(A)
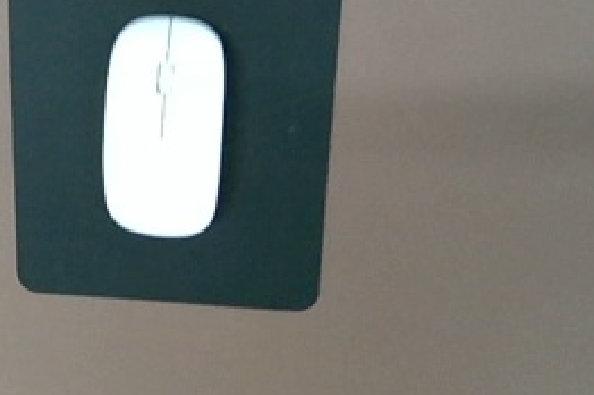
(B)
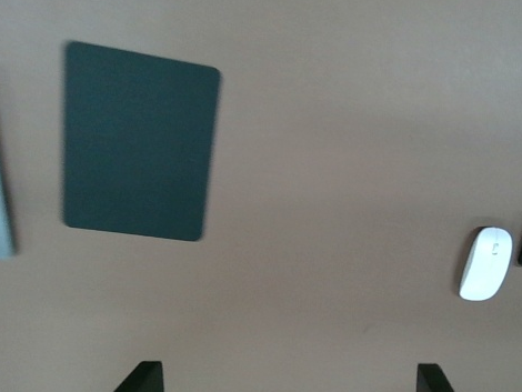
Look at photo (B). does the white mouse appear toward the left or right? right
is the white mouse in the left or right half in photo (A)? left
